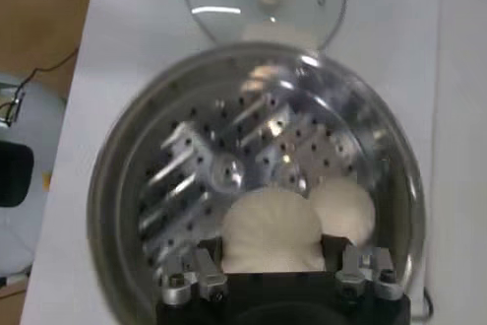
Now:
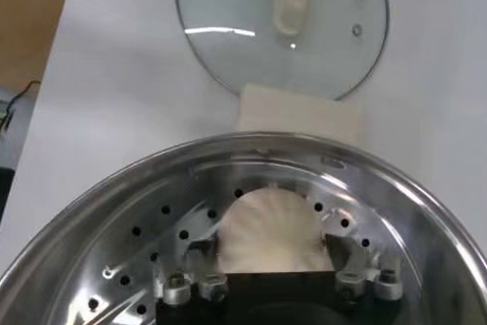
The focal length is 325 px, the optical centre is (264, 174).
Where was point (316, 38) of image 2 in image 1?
[291, 10]
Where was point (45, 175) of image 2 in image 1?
[89, 118]
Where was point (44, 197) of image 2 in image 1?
[89, 134]
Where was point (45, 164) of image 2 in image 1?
[88, 110]
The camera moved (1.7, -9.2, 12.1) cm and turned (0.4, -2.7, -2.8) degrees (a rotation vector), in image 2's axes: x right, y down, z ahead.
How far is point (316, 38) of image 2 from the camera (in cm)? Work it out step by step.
In image 1: (291, 10)
Lens distortion: small
Without the rotation = (291, 10) rotated by (-0.4, 2.7, 2.8) degrees = (314, 14)
Parallax in y = 14 - 38 = -24 px
Pixels from centre = 14 - 174 = -160 px
Depth = (focal length × move down - pixels from centre × move ahead) / parallax = (325 × (-9.2) - (-160) × 12.1) / (-24) = (-2990 - (-1936)) / (-24) = -1054 / (-24) = 43.9 cm
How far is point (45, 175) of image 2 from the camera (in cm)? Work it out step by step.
In image 1: (89, 118)
Lens distortion: small
Without the rotation = (89, 118) rotated by (-0.4, 2.7, 2.8) degrees = (111, 114)
Parallax in x = 111 - 45 = 66 px
Pixels from centre = 111 - 264 = -153 px
Depth = (focal length × move right - pixels from centre × move ahead) / parallax = (325 × 1.7 - (-153) × 12.1) / 66 = (552.5 - (-1851.3)) / 66 = 2403.8 / 66 = 36.4 cm
